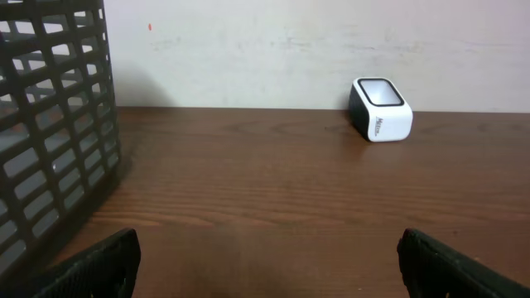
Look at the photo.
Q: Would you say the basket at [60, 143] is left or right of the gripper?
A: left
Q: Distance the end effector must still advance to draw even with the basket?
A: about 16.8cm
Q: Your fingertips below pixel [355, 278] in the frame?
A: no
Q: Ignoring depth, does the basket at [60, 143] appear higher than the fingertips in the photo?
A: yes
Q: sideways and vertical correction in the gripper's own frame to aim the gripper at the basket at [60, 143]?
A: left: 20.4cm / down: 3.9cm
